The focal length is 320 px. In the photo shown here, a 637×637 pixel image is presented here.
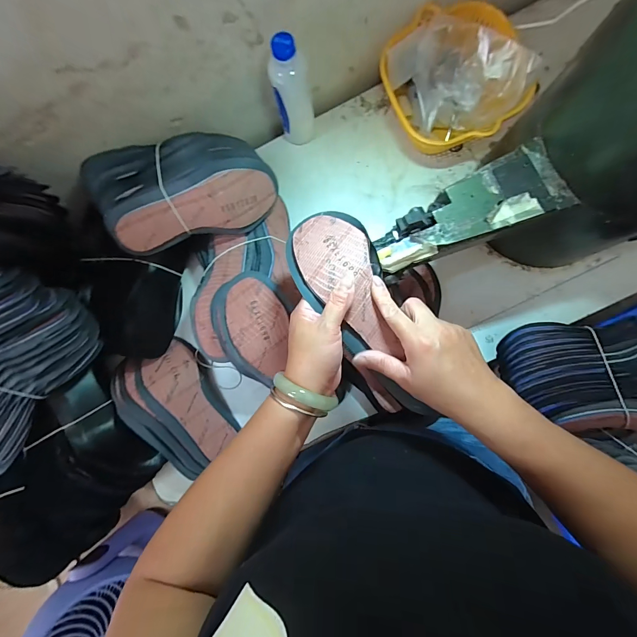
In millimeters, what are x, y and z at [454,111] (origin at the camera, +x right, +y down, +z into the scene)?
(225, -341, 530)

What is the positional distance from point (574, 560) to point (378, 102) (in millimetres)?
671

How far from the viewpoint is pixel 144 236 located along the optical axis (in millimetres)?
460

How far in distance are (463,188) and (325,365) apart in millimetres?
259

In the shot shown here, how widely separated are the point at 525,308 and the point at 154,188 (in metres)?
0.589

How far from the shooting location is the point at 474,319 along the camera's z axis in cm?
53.1

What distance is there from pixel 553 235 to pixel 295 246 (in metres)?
0.401

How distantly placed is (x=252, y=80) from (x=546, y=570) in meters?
0.669

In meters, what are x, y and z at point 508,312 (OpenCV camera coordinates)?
(0.311, -0.010, 0.525)

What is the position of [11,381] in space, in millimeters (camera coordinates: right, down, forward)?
(-407, 84, 426)

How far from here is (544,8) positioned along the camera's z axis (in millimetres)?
557

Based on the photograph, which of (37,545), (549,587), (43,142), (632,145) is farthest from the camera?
(37,545)

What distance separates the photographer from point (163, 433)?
1.670 feet

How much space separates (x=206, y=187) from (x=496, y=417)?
0.429 m

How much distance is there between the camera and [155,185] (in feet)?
1.451

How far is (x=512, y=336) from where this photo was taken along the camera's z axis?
0.494 m

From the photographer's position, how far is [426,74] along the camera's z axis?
50.7cm

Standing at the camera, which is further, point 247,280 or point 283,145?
point 283,145

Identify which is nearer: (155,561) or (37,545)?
(155,561)

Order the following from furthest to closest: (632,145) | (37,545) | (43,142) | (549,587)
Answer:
(37,545), (43,142), (632,145), (549,587)

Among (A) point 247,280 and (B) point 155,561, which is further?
(A) point 247,280

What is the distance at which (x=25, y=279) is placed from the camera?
0.422 metres

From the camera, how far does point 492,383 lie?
0.947 ft
